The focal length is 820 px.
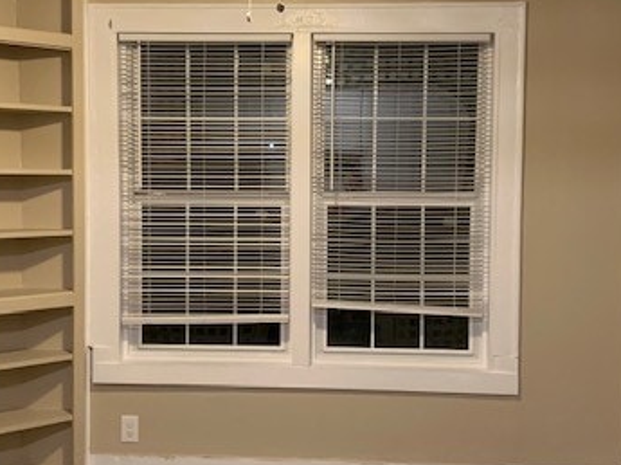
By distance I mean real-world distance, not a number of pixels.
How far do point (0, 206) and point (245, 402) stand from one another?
60.4 inches

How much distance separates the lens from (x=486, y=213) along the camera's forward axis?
3977mm

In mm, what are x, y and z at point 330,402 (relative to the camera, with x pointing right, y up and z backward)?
(98, -845, -4042)

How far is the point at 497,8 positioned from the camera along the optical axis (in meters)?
3.89

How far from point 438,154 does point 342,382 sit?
1.22 m

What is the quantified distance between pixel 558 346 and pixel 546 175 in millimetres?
828

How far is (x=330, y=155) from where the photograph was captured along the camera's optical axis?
4.01 m

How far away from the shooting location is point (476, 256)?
13.2ft

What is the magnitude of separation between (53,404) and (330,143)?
1890 mm

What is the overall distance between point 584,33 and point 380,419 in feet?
6.86

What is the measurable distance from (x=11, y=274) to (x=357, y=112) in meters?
1.86

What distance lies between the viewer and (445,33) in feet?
12.8

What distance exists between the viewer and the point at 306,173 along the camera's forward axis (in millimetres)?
3989

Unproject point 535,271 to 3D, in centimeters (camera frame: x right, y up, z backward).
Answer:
(108, -19, -395)

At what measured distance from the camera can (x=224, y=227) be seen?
4076mm

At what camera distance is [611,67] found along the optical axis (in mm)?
3879

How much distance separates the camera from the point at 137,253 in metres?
4.08

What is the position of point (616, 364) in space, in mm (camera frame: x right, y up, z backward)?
(1474, -638, -3949)
